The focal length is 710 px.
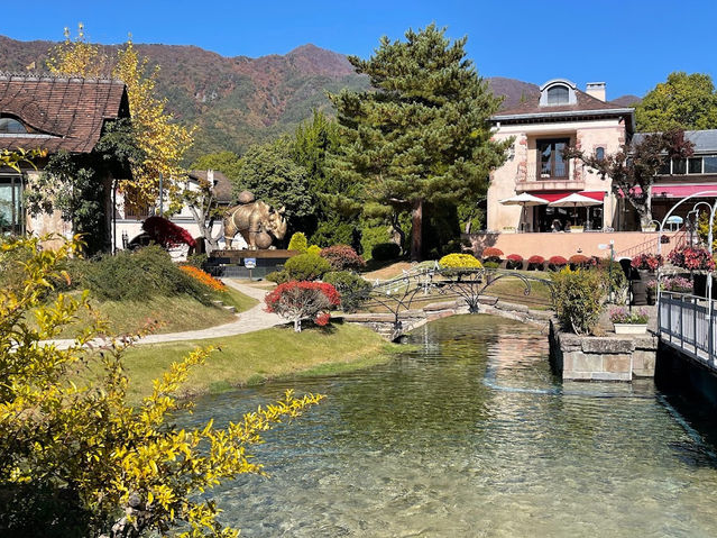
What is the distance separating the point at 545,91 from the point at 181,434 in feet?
177

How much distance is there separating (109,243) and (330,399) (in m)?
17.6

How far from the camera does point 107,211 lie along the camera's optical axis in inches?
1278

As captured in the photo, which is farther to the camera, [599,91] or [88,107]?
[599,91]

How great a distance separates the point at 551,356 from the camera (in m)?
26.9

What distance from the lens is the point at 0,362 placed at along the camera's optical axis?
551 cm

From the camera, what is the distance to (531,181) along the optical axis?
53.9 meters

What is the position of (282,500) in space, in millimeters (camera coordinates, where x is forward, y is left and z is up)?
(12163, 1305, -3954)

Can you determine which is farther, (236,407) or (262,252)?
(262,252)

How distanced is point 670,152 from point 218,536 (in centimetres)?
4749

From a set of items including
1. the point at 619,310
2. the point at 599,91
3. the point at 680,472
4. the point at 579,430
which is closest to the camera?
the point at 680,472

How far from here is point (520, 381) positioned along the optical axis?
22.5 m

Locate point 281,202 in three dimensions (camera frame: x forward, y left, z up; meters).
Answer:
(57.21, 6.23, 5.33)

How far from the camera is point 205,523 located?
5.59m

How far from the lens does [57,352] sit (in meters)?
5.78

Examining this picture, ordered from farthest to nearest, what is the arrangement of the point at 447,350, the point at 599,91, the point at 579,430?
the point at 599,91 → the point at 447,350 → the point at 579,430

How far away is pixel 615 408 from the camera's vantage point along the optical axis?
18.7 meters

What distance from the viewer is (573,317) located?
77.1ft

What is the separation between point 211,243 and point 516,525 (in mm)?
42183

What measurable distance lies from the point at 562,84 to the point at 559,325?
32.7 meters

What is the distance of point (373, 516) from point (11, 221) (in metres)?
23.5

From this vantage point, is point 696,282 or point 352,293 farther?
point 352,293

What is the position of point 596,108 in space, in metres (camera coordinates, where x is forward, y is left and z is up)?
(52.89, -17.69, 11.93)
